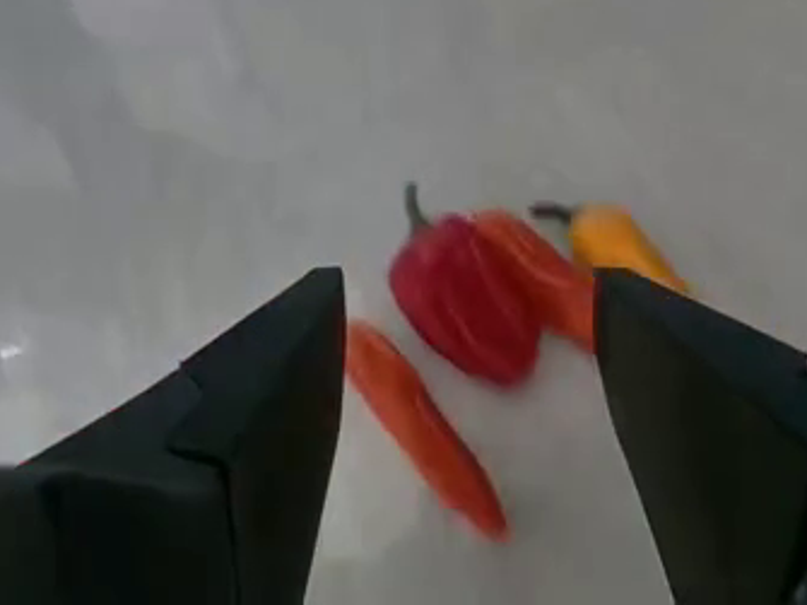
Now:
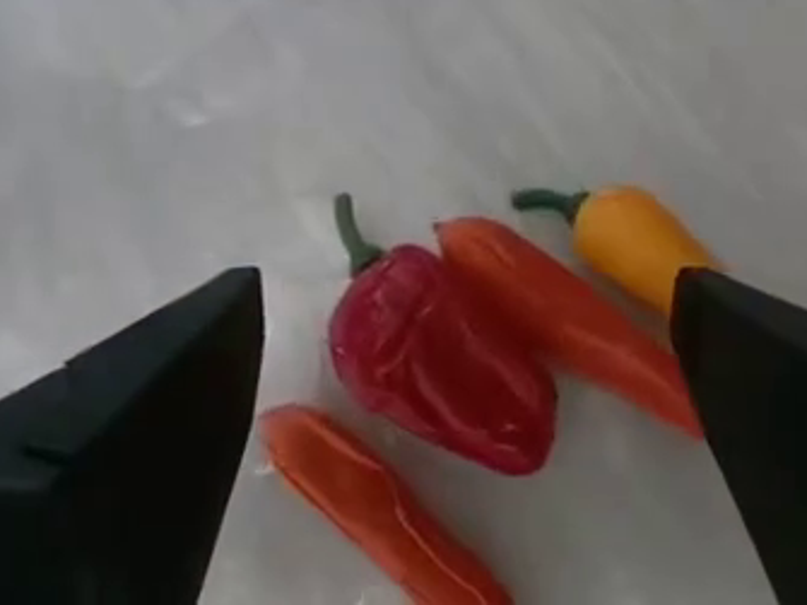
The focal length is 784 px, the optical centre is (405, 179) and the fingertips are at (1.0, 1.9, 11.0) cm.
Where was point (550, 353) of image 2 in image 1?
[540, 307]
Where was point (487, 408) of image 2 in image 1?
[493, 335]
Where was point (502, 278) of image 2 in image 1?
[515, 253]
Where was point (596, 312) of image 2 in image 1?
[575, 281]
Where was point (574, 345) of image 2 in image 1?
[558, 305]
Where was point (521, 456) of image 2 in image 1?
[512, 372]
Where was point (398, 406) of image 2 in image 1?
[433, 324]
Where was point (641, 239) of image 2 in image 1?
[615, 241]
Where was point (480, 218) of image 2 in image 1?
[505, 212]
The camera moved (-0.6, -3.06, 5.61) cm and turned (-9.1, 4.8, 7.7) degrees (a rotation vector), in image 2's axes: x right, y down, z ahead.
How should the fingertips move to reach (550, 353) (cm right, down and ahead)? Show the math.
In image 1: (540, 307)
Lens distortion: small
With the camera's turn undone = (540, 307) rotated by (9.1, -4.8, -7.7) degrees = (479, 167)
Parallax in y = 167 - 353 = -186 px
Pixels from centre = 167 - 179 = -12 px
Depth = (focal length * move down - pixels from centre * move ahead) / parallax = (784 * (-3.06) - (-12) * 5.61) / (-186) = (-2399.04 - (-67.32)) / (-186) = -2331.72 / (-186) = 12.5 cm
Right of the camera = (x - centre x) * depth / focal length = (550 - 405) * 12.5 / 784 = 2.3 cm
Down from the camera = (y - centre y) * depth / focal length = (353 - 179) * 12.5 / 784 = 2.8 cm
From the fingertips = (right, down, depth) - fingertips = (2.3, 2.8, 12.5) - (1.0, 1.9, 11.0) = (1.3, 0.9, 1.5) cm
Between the fingers? maybe
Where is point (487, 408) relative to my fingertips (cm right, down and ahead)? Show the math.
In image 1: (493, 335)
Lens distortion: small
With the camera's turn undone = (493, 335) rotated by (9.1, -4.8, -7.7) degrees = (437, 200)
Parallax in y = 200 - 408 = -208 px
Pixels from centre = 200 - 179 = 21 px
Depth = (focal length * move down - pixels from centre * move ahead) / parallax = (784 * (-3.06) - 21 * 5.61) / (-208) = (-2399.04 - 117.81) / (-208) = -2516.85 / (-208) = 12.1 cm
Right of the camera = (x - centre x) * depth / focal length = (487 - 405) * 12.1 / 784 = 1.3 cm
Down from the camera = (y - centre y) * depth / focal length = (408 - 179) * 12.1 / 784 = 3.5 cm
From the fingertips = (right, down, depth) - fingertips = (1.3, 3.5, 12.1) - (1.0, 1.9, 11.0) = (0.3, 1.6, 1.1) cm
Between the fingers? no
